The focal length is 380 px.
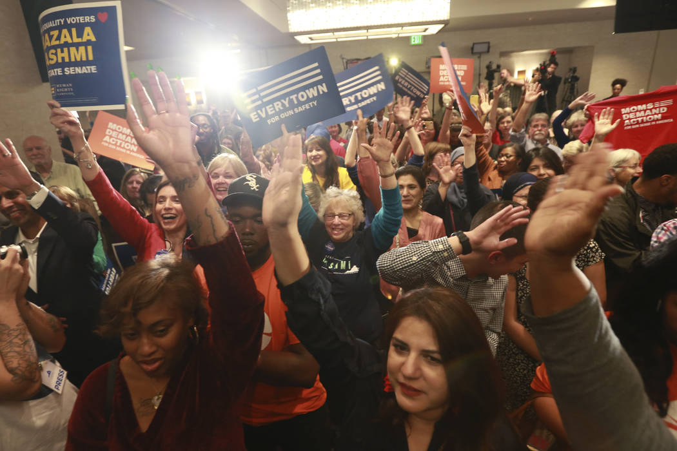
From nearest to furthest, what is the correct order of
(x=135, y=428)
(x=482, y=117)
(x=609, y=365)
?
(x=609, y=365) < (x=135, y=428) < (x=482, y=117)

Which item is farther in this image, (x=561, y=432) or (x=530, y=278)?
(x=561, y=432)

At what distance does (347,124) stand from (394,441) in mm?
7466

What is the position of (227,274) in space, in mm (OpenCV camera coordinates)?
(-301, 134, 1019)

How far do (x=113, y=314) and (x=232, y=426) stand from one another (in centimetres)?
50

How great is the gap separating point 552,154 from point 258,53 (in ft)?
34.9

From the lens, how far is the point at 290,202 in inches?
43.3

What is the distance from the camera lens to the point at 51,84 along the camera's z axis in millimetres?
2137

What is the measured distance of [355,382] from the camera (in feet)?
3.95

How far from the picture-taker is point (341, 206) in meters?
2.30

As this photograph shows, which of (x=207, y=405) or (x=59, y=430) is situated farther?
(x=59, y=430)

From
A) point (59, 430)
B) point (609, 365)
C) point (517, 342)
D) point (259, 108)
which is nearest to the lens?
point (609, 365)

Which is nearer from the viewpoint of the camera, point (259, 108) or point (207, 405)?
point (207, 405)

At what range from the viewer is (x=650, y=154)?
2.41 metres

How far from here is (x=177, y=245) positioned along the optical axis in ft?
6.92

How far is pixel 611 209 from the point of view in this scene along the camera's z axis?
2443 millimetres

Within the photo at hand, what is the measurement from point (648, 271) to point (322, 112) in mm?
1633

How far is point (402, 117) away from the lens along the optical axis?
346 cm

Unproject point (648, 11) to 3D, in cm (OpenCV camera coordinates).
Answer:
(307, -213, 373)

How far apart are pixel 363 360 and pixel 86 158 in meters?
1.68

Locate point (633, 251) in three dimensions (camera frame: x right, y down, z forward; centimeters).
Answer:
(186, 16, 237)

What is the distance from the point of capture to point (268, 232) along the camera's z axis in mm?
1097

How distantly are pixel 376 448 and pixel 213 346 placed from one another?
0.58m
